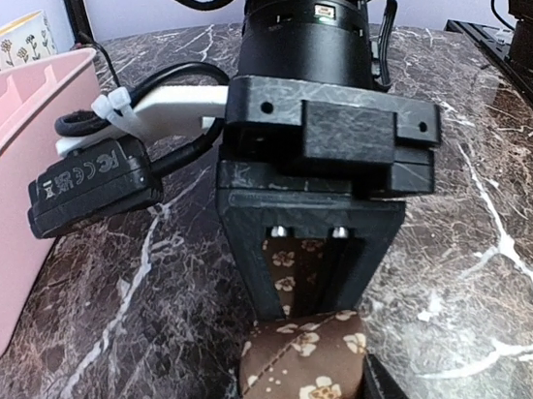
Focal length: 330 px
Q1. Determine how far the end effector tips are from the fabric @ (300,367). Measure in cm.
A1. 1.6

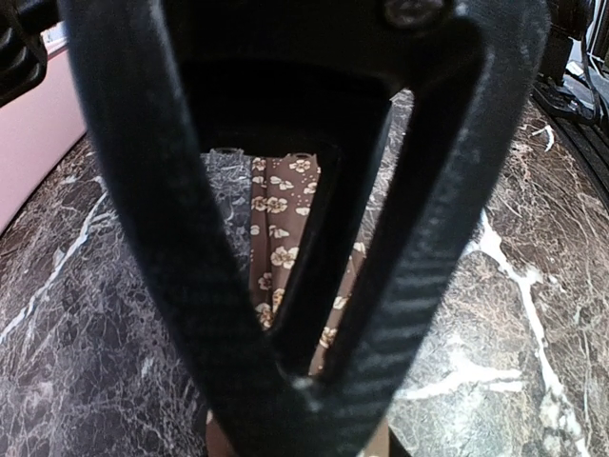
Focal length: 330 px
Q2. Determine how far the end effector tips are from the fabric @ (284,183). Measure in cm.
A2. 10.9

